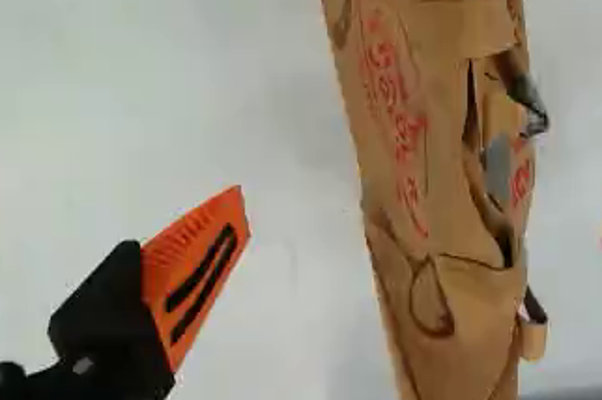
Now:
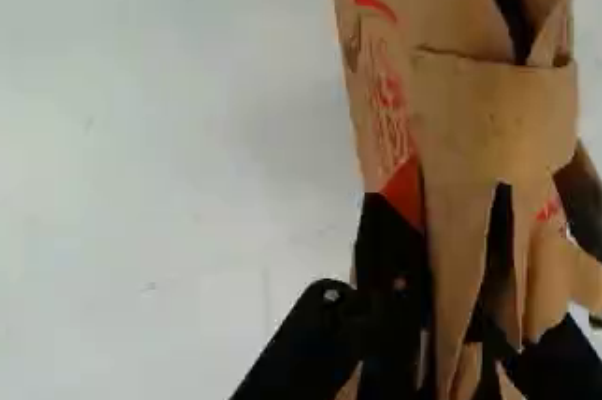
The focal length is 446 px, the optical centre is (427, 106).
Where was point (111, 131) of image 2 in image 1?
[144, 120]
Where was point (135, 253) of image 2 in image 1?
hidden
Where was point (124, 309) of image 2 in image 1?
hidden
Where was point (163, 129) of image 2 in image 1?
[192, 117]
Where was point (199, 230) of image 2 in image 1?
hidden
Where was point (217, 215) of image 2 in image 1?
[243, 197]
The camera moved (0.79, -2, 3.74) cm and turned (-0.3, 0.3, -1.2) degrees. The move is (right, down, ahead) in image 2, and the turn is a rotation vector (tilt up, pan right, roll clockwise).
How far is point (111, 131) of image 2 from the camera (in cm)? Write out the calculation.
In image 1: (144, 120)
Lens distortion: small
Corrected for the turn = (144, 120) rotated by (0.3, -0.3, 1.2) degrees = (141, 112)
Parallax in x = 141 - 111 = 30 px
Pixels from centre = 141 - 427 = -286 px
Depth = (focal length · move right - pixels from centre · move ahead) / parallax = (446 · 0.79 - (-286) · 3.74) / 30 = (352.34 - (-1069.64)) / 30 = 1421.98 / 30 = 47.4 cm
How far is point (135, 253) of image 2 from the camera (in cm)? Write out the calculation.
In image 1: hidden, so can't triangulate
Estimated depth ≈ 51.2 cm
